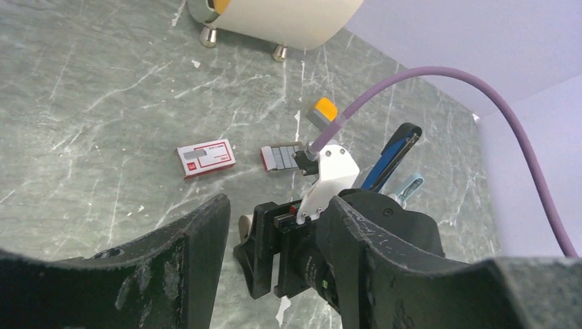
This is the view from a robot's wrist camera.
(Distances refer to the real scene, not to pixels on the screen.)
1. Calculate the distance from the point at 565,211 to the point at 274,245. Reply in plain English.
The vector from the point at 565,211 to the point at 274,245 has a length of 75.9 centimeters.
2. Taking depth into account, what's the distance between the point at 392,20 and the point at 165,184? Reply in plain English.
The Euclidean distance from the point at 392,20 to the point at 165,184 measures 57.5 centimeters.
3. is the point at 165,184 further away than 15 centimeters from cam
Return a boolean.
true
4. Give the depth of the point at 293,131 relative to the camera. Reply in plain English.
The point at 293,131 has a depth from the camera of 48.5 centimeters.
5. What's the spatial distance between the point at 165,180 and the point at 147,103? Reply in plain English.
The segment joining the point at 165,180 and the point at 147,103 has a length of 10.3 centimeters.
